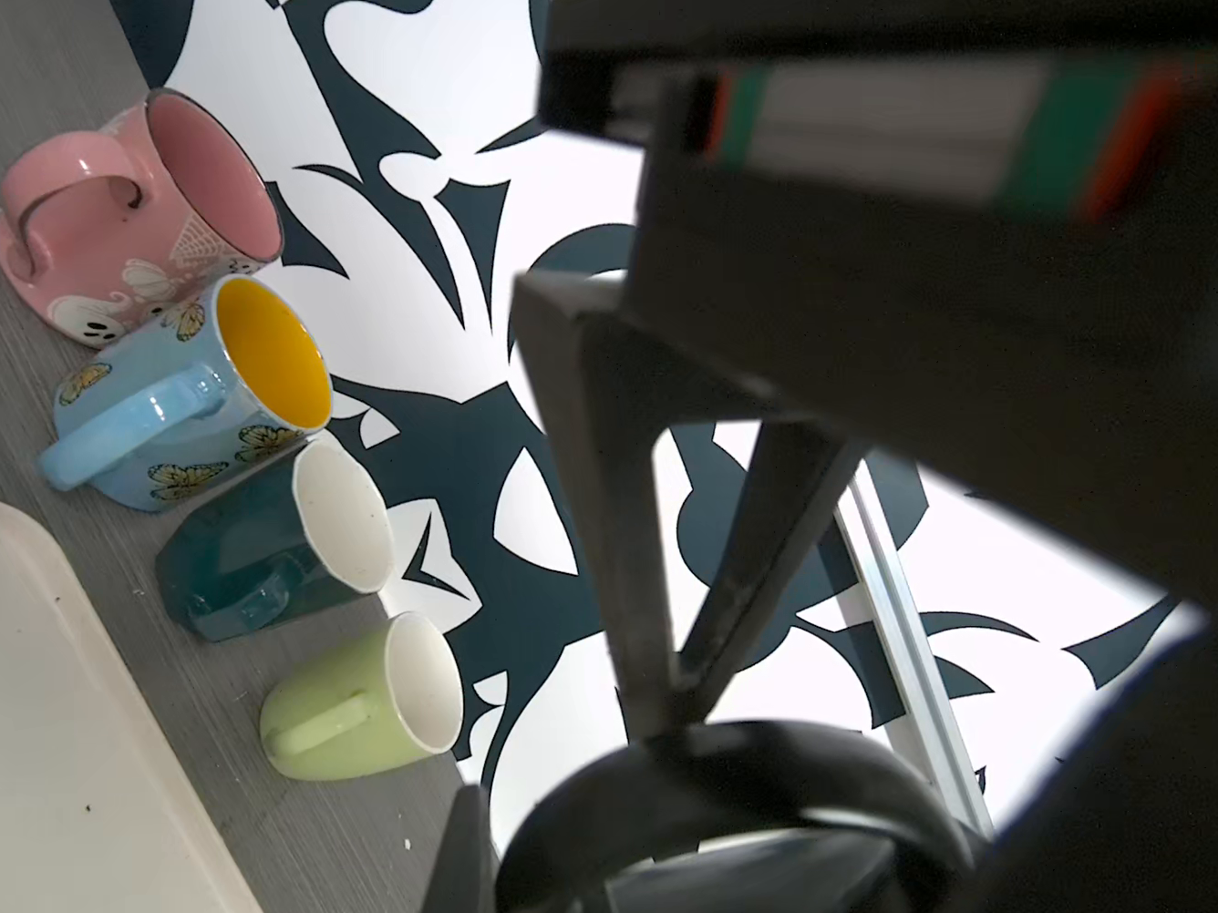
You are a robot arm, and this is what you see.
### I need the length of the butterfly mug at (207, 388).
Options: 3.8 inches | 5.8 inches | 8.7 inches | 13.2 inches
5.8 inches

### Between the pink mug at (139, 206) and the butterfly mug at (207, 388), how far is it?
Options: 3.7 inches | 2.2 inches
3.7 inches

